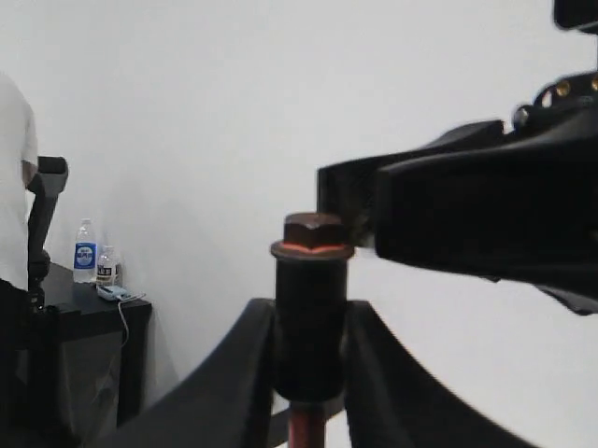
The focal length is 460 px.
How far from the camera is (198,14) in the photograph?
1.237 meters

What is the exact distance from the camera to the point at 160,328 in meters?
1.422

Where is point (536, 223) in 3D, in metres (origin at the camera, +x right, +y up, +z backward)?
(0.057, -0.005, -0.112)

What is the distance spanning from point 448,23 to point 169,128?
85.2 cm

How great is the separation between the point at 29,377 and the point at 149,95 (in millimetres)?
1475

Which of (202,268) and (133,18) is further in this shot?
(133,18)

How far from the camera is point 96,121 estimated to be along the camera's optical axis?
1.661 meters

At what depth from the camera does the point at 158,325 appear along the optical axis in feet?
4.694

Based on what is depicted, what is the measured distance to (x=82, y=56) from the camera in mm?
1712

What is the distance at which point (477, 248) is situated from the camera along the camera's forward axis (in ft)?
0.351

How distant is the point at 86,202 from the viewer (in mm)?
1746

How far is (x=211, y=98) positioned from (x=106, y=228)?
73.3cm

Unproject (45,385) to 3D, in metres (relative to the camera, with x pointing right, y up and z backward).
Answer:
(-1.098, -0.782, -2.010)

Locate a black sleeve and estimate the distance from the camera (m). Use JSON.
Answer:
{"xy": [310, 322], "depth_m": 0.101}

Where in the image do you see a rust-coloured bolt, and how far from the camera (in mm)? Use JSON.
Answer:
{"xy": [312, 234], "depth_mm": 104}

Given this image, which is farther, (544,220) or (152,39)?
(152,39)

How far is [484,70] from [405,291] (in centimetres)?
38.9

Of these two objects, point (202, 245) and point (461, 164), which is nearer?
point (461, 164)

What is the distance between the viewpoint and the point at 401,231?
0.102 m
